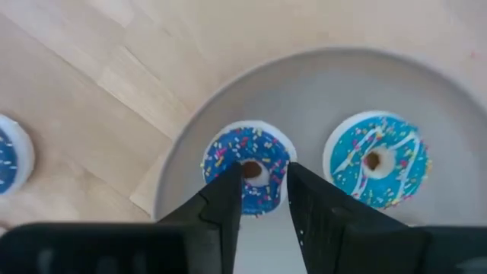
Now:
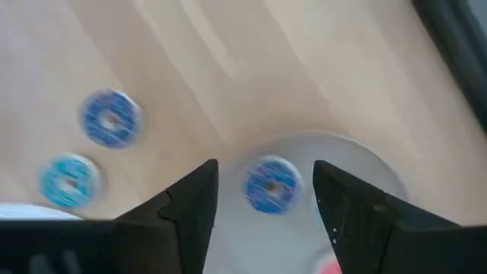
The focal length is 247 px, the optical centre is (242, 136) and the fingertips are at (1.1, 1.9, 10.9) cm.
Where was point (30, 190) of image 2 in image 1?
out of view
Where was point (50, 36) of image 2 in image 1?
out of view
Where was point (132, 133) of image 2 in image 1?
[16, 167]
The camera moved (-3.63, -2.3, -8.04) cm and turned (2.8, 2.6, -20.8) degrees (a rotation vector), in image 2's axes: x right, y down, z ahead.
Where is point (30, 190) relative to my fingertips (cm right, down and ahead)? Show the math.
Match in image 1: out of view, so can't triangulate
Depth by eye ~ 23.1 cm
Right of the camera ~ -20.1 cm
Down from the camera ~ 5.1 cm
Offset = (right, down, depth) - fingertips = (-20.1, 5.1, 23.1) - (1.1, 1.9, 10.9) = (-21.2, 3.2, 12.2) cm
Is that point where the fingertips would close? no
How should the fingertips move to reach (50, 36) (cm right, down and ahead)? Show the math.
Match in image 1: out of view, so can't triangulate
Depth by eye ~ 21.3 cm
Right of the camera ~ -16.8 cm
Down from the camera ~ -8.8 cm
Offset = (right, down, depth) - fingertips = (-16.8, -8.8, 21.3) - (1.1, 1.9, 10.9) = (-17.9, -10.7, 10.4) cm
Is that point where the fingertips would close? no
